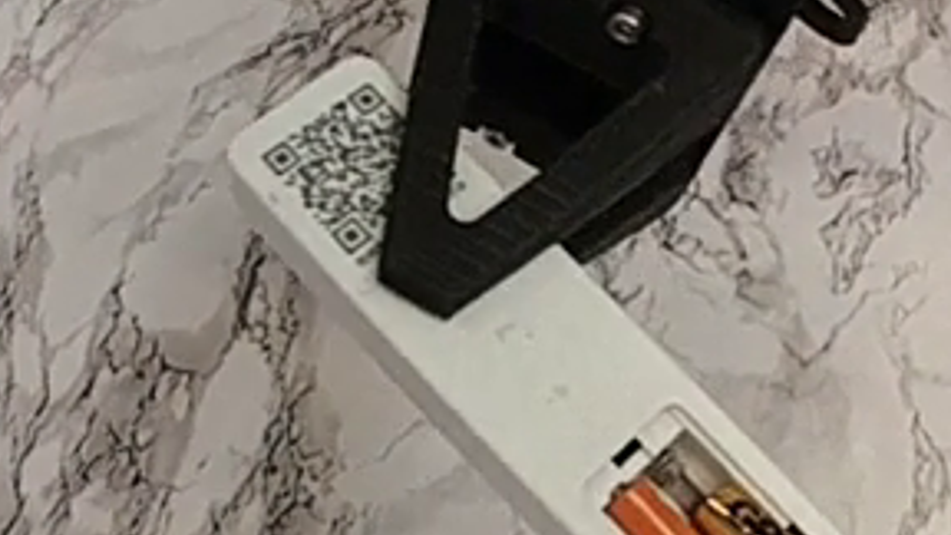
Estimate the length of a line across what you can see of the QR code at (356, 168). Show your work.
Actual size ~ 2.2 cm
Endpoints: (312, 209), (400, 129)
Apparent size = sqrt((400 - 312)**2 + (209 - 129)**2) = 119 px
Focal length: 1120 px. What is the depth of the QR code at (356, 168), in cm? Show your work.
Depth = focal length * actual size / apparent size = 1120 * 2.2 / 119 = 20.7 cm
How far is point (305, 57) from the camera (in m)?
0.43
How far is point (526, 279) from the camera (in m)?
0.19
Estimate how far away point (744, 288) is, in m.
0.37
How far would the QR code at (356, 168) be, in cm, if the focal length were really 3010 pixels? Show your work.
Depth = focal length * actual size / apparent size = 3010 * 2.2 / 119 = 55.6 cm
